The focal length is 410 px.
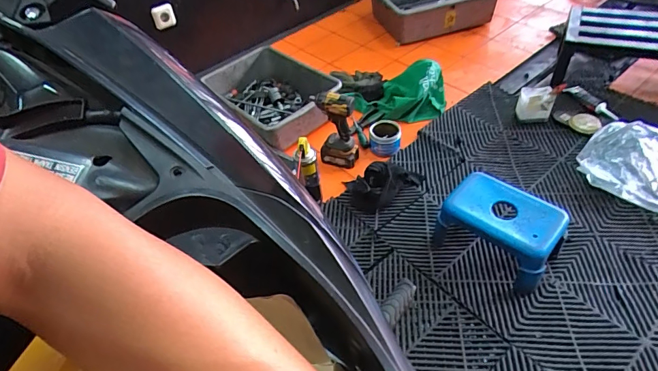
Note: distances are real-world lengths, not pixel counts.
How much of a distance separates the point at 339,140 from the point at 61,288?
1146 millimetres

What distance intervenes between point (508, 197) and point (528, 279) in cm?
20.3

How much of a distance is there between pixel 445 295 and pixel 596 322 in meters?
0.333

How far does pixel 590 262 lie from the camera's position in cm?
104.6

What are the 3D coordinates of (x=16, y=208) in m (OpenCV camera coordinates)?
(-0.134, 0.010, 0.177)

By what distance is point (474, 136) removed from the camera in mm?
1424

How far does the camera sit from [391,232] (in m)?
1.156

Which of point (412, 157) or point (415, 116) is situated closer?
point (412, 157)

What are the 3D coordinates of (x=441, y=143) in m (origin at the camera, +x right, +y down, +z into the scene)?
(0.383, -0.142, 1.400)

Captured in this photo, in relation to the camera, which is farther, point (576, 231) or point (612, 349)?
point (576, 231)

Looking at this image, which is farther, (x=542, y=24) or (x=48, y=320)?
(x=542, y=24)

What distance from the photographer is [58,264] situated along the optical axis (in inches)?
7.25

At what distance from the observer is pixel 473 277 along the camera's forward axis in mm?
1041

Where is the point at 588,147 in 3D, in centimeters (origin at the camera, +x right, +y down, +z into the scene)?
(79.8, -11.6, 126.5)

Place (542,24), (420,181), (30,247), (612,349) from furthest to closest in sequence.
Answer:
(542,24) → (420,181) → (612,349) → (30,247)

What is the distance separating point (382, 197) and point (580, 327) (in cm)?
57.0

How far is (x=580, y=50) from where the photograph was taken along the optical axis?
5.114 feet

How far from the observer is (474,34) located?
1908 millimetres

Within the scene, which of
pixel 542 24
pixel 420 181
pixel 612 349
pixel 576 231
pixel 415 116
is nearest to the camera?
pixel 612 349

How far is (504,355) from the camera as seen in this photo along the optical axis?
89.7cm

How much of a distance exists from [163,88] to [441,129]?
1.218 meters

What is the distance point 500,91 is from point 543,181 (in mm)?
493

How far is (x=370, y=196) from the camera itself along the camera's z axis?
3.982 feet
